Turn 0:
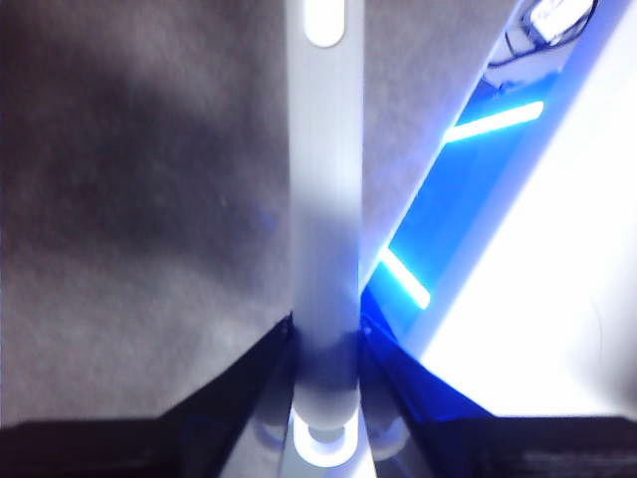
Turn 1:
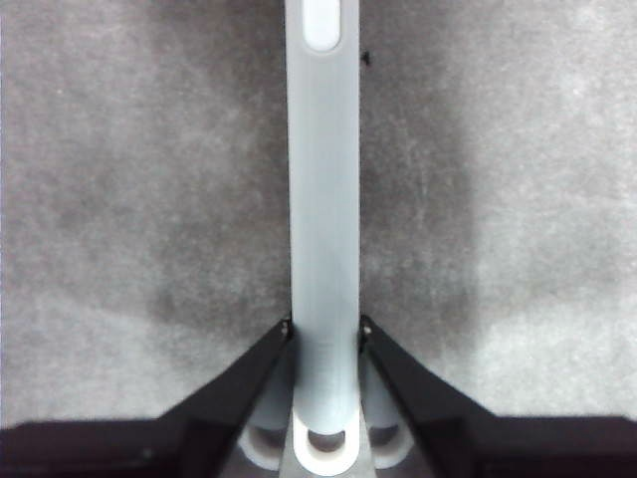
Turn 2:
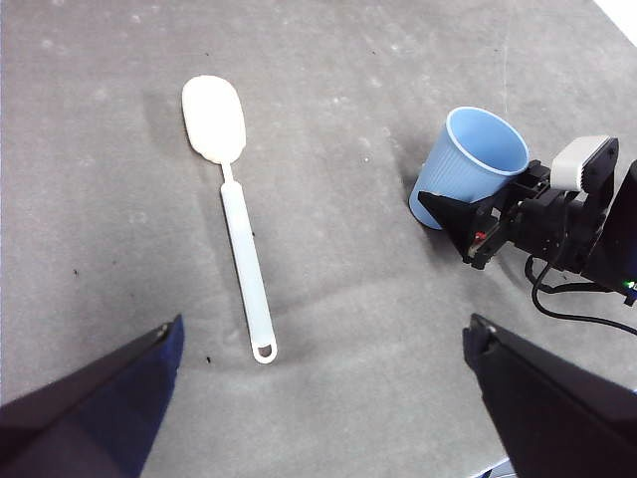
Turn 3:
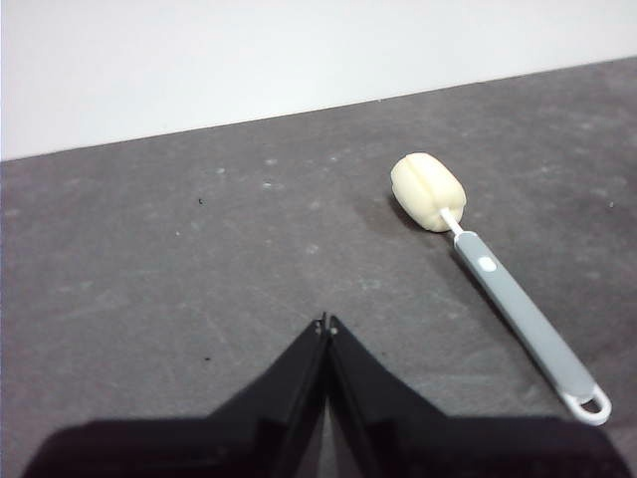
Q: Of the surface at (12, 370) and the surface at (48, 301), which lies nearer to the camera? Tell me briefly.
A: the surface at (12, 370)
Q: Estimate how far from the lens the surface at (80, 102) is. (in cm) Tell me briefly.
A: Estimated at 64.5 centimetres.
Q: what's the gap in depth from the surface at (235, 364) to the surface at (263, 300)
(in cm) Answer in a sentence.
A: My estimate is 5.5 centimetres.
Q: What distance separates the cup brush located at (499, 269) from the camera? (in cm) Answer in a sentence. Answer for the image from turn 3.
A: The camera is 32.2 centimetres from the cup brush located at (499, 269).
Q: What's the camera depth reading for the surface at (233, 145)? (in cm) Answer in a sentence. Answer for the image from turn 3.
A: The camera is 64.2 centimetres from the surface at (233, 145).
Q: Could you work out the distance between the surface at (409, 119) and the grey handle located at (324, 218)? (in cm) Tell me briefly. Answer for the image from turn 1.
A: Straight line: 4.9 centimetres.
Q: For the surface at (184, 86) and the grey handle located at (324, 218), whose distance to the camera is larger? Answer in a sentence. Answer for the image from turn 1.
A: The surface at (184, 86) is deeper.
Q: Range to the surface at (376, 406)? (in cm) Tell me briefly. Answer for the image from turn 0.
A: 10.3 centimetres, roughly.
